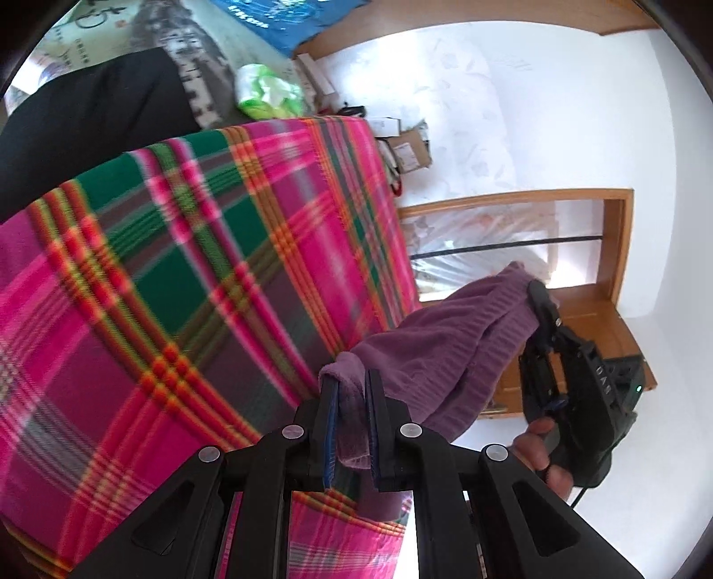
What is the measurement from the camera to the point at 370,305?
0.399 metres

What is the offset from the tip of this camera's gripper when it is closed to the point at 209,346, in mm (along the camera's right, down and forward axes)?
(-88, -10, 17)

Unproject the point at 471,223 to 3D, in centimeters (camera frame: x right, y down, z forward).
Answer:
(77.6, -55.3, 167.8)

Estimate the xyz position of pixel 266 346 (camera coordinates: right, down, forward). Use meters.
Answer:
(-0.066, 0.030, 0.195)

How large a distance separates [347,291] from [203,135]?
0.236m

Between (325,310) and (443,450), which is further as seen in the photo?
(325,310)

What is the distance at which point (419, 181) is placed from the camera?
4.384ft

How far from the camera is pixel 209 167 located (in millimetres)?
149

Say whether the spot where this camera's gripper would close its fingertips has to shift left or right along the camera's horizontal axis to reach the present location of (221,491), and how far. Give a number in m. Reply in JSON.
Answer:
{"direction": "left", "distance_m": 0.037}

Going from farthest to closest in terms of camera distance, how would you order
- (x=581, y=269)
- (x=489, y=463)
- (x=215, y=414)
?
1. (x=581, y=269)
2. (x=215, y=414)
3. (x=489, y=463)

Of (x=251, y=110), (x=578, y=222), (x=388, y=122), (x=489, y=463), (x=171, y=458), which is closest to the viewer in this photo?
(x=489, y=463)

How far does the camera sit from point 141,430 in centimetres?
9.6

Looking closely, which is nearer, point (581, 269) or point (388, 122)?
point (388, 122)

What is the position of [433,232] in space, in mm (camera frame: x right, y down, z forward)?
(534, -508, 1796)

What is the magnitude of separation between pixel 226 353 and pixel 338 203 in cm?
24.0

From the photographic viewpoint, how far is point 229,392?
0.157m

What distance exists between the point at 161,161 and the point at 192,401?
14.1cm

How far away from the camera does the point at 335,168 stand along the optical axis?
331mm

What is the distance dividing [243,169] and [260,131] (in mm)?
52

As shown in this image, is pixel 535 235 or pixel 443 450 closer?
pixel 443 450

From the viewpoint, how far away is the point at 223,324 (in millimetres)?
160

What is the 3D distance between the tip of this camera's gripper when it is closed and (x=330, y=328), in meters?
0.159

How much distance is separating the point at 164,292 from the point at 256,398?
97mm

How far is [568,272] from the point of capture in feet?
5.463

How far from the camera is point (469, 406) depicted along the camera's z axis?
15.4 cm

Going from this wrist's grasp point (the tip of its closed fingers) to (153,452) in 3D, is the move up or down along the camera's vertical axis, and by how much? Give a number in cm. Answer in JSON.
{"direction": "down", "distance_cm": 4.1}

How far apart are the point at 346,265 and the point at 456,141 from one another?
124.0 cm
